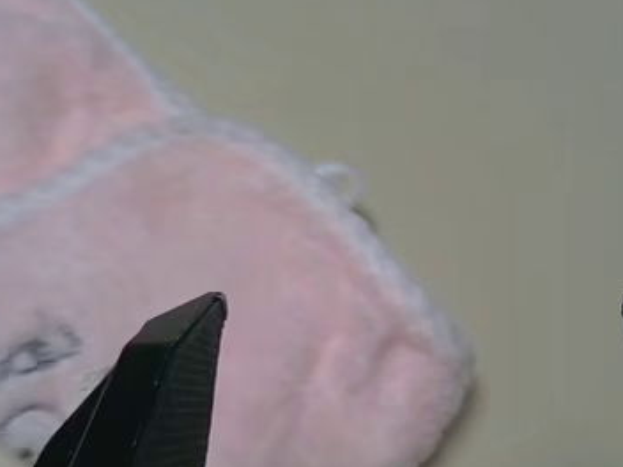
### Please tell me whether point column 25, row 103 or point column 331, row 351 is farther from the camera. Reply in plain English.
Of the two, point column 25, row 103 and point column 331, row 351, the farther is point column 25, row 103.

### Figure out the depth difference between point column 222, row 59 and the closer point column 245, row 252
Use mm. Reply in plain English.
Along the optical axis, point column 222, row 59 is offset behind point column 245, row 252 by 65 mm.

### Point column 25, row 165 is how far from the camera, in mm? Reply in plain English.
Relative to the camera, point column 25, row 165 sits at a depth of 241 mm.

